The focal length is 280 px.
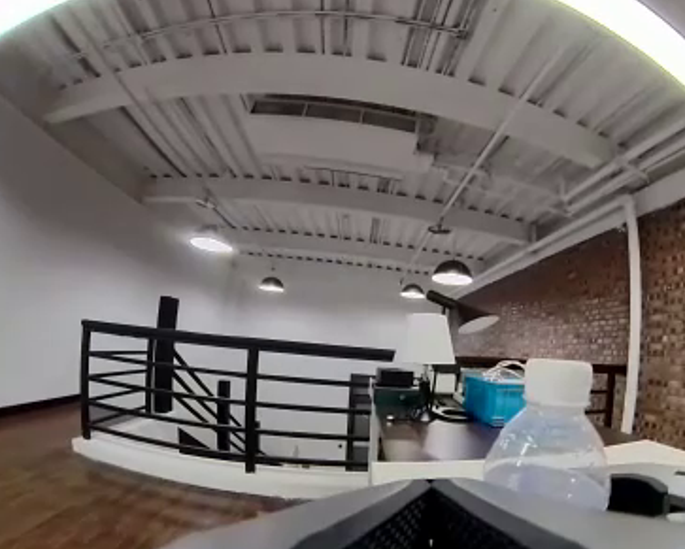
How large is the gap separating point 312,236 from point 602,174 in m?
4.22

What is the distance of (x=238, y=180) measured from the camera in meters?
3.65

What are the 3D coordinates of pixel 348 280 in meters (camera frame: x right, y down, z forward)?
(0.103, 0.101, 5.473)

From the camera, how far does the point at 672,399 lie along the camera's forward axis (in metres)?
1.03

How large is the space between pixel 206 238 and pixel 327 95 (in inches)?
80.21

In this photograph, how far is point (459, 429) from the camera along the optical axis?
725mm

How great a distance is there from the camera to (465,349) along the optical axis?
493.1cm

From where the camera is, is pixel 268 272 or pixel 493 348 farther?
pixel 268 272

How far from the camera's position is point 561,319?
253.8cm

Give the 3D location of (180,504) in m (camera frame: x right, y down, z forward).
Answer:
(-1.065, 1.279, 1.315)

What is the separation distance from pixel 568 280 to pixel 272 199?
3.58 meters

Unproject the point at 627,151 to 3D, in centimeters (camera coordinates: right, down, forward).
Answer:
(196.6, -106.1, 143.7)

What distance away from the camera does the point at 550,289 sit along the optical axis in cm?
285.8

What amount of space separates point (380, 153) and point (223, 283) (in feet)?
14.61

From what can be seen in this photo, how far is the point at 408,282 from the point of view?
5.42m

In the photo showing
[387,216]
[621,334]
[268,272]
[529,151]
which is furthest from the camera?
[268,272]

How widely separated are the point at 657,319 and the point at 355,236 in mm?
4307

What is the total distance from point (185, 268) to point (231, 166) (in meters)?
1.99

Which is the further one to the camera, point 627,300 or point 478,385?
point 627,300

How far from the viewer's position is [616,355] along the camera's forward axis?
169.1 cm

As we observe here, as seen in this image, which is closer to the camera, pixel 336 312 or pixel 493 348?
pixel 493 348

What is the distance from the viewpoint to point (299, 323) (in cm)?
529.3

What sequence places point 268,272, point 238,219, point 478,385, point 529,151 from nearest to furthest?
point 478,385
point 529,151
point 238,219
point 268,272
